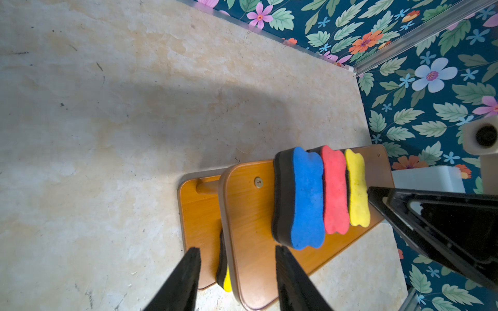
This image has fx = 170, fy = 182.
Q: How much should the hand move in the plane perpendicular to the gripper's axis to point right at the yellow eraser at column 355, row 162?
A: Right by 4.7 inches / up by 0.1 inches.
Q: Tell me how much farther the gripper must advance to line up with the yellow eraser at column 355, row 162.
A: 3.8 inches.
